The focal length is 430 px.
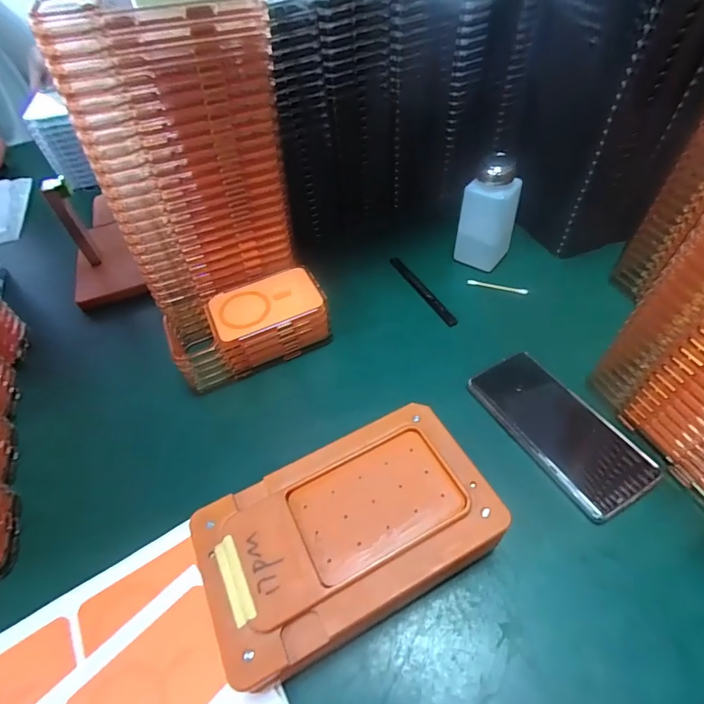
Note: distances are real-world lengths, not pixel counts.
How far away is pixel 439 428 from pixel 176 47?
1.166ft

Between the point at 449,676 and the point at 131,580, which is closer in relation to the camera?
the point at 449,676

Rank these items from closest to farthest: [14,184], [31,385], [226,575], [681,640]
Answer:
[226,575] < [681,640] < [31,385] < [14,184]

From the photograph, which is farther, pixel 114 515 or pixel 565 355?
pixel 565 355

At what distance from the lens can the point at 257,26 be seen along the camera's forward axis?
0.341 meters

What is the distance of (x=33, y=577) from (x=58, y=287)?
21.88 inches

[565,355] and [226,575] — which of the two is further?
[565,355]

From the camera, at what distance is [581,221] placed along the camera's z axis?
509 mm

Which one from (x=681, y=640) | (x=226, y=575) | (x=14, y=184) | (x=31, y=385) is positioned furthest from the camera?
(x=14, y=184)

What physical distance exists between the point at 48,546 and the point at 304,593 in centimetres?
27.5

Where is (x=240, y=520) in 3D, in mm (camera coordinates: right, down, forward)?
(-78, 118, 298)

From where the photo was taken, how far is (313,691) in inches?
11.16

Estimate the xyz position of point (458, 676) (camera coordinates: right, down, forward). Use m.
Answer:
(0.071, 0.218, 0.287)

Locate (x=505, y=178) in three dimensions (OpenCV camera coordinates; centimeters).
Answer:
(17.2, -19.4, 47.8)

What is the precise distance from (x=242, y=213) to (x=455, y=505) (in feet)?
1.110

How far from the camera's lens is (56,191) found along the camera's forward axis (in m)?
0.542

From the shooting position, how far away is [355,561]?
27.4 centimetres

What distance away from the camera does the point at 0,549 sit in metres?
0.348

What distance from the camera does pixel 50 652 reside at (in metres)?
0.304

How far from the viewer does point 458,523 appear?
285 millimetres

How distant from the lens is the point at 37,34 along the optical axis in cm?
29.9

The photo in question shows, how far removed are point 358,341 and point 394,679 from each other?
312mm

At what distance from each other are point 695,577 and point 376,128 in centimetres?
55.5
